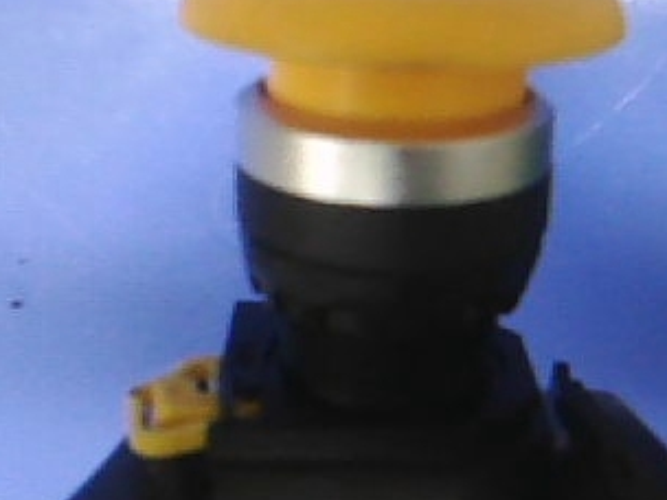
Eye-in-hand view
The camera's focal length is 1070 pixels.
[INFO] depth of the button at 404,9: 9.0 cm
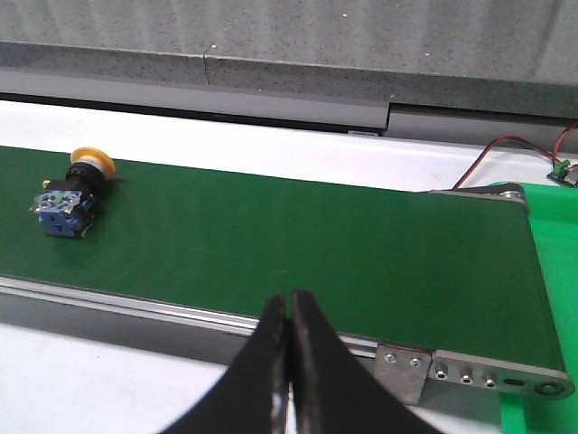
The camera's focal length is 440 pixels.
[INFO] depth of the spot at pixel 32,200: 39.8 cm
